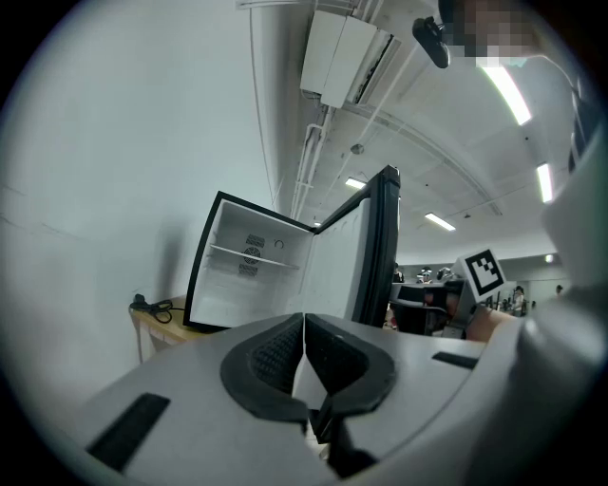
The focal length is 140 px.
Seen from the camera, the open fridge at pixel (253,270) lies at a depth of 66 centimetres.
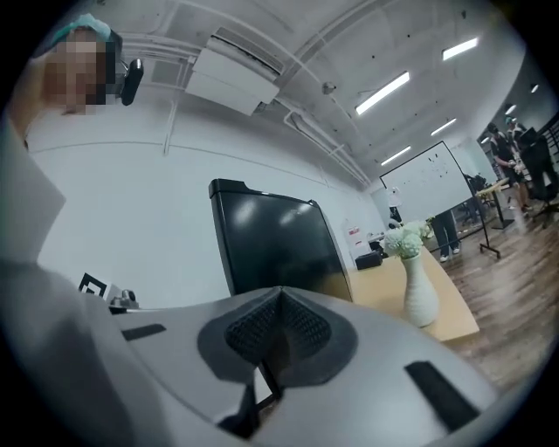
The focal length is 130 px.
Seen from the camera, pixel (323,104) lies at a depth of 216 centimetres.
